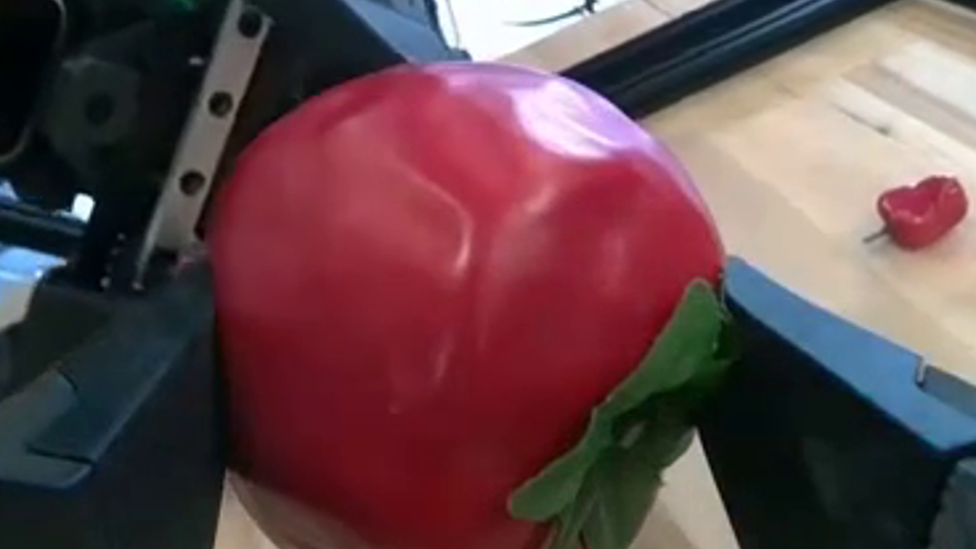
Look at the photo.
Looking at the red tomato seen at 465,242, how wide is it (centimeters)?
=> 4.8 cm or so.
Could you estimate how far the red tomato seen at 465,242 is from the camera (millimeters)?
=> Around 85 mm.
